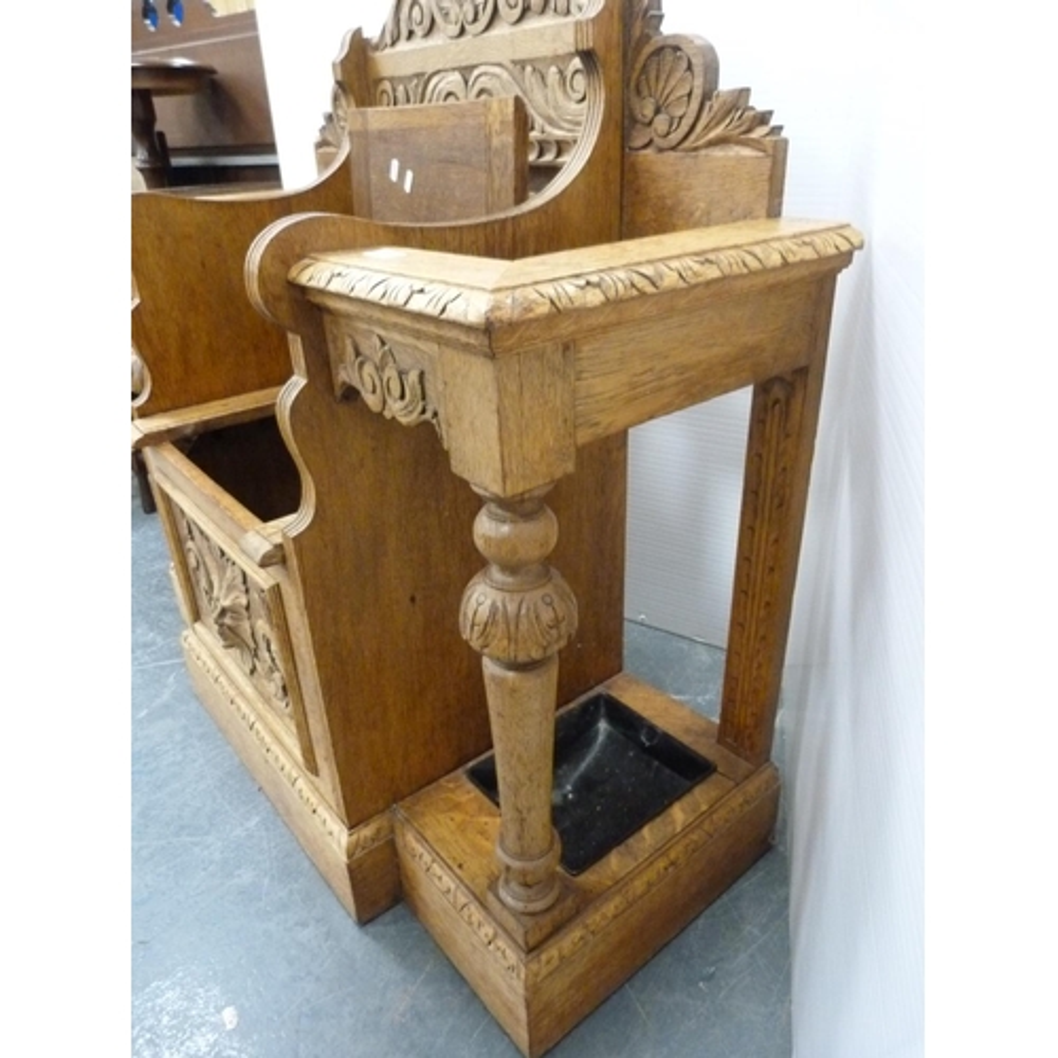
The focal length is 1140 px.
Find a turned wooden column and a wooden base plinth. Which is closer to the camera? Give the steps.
Turned wooden column: pixel (519, 684), depth: about 103.1 cm
Wooden base plinth: pixel (299, 794), depth: about 143.0 cm
Depths: 103.1 < 143.0
Closer: turned wooden column
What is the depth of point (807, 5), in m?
1.345
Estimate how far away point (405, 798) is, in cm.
138.0
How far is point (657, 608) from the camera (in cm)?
191.2
